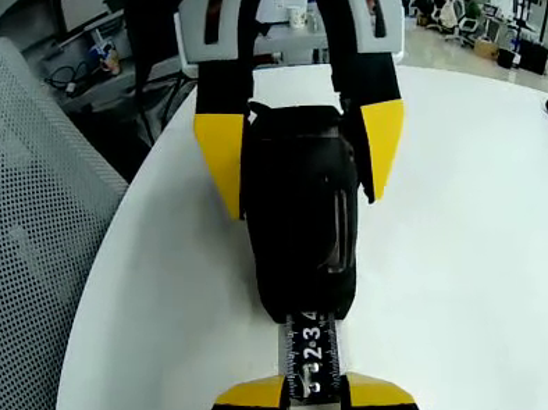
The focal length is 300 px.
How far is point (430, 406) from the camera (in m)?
0.112
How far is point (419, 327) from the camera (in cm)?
13.9
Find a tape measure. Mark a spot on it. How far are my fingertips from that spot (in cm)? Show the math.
Where the fingertips would meet: pixel (316, 372), depth ~ 12.5 cm
Tape measure: pixel (312, 338), depth ~ 12.8 cm
Forward = object depth - fingertip depth = 12.8 - 12.5 = 0.3 cm
Right of the fingertips ~ -0.2 cm
Down from the fingertips ~ -1.6 cm
Distance = sqrt(forward**2 + right**2 + down**2) = sqrt(0.3**2 + (-0.2)**2 + (-1.6)**2) = 1.6 cm
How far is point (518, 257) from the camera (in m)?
0.161
